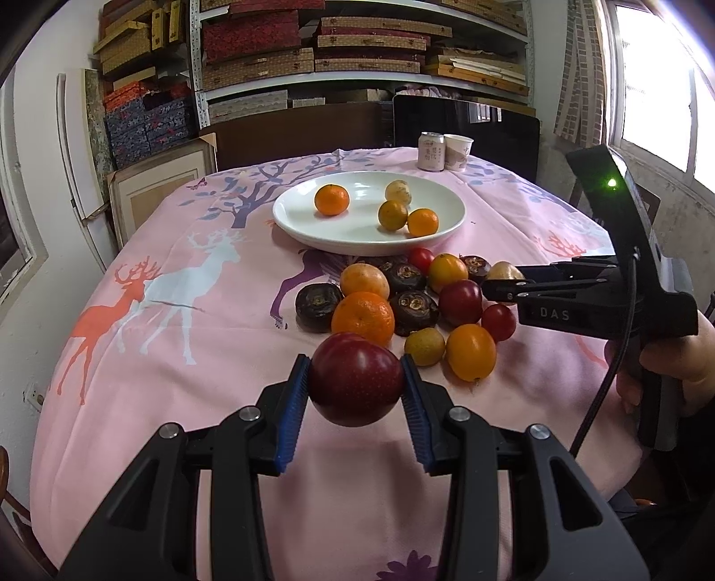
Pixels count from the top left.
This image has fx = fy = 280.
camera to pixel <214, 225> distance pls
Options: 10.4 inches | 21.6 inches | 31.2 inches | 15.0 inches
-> 15.0 inches
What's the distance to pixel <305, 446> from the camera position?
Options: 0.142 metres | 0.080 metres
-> 0.142 metres
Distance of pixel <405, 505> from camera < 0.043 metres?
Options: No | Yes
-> No
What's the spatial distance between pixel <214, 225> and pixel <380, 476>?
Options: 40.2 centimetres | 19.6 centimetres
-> 40.2 centimetres
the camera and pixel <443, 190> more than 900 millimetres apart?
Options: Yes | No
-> No
